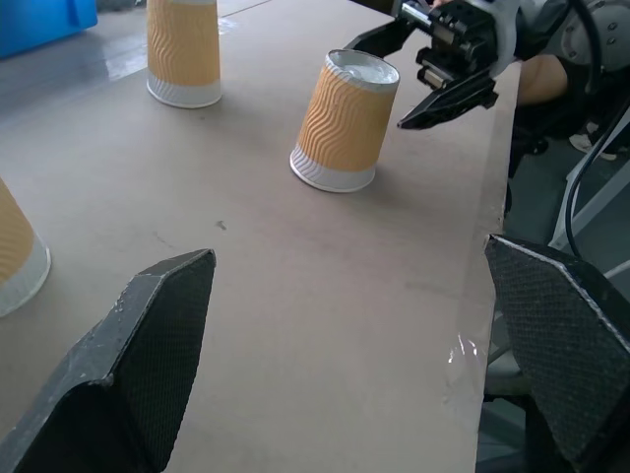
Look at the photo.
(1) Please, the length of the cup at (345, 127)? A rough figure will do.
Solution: 0.10 meters
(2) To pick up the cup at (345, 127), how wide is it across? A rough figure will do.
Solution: 0.06 meters
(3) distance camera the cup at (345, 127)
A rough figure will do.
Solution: 0.27 meters
